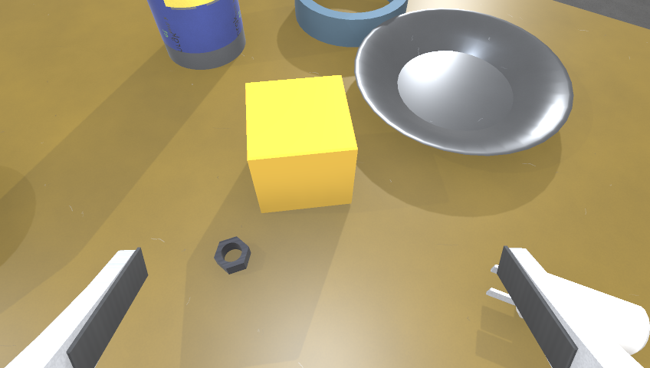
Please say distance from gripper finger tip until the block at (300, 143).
Distance from the claw tips to the block at (300, 143) is estimated at 10.1 cm.

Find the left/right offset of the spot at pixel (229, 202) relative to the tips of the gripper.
For the fingers to line up with the spot at pixel (229, 202), the hand should shift 5.5 cm left.

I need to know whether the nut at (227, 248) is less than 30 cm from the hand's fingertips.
Yep.

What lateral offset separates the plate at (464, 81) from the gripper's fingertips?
To line the gripper up with the plate at (464, 81), it needs to move 10.2 cm right.

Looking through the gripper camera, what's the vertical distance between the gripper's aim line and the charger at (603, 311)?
Viewed through the wrist-mounted camera, the charger at (603, 311) is displaced vertically from the gripper's boresight by 6.9 cm down.

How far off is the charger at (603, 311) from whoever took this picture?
In camera coordinates, the charger at (603, 311) has a depth of 17.2 cm.

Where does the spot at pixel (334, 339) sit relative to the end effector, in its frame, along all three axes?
To touch the spot at pixel (334, 339), the robot must shift its gripper 0.6 cm right, 9.4 cm down and 5.7 cm forward.

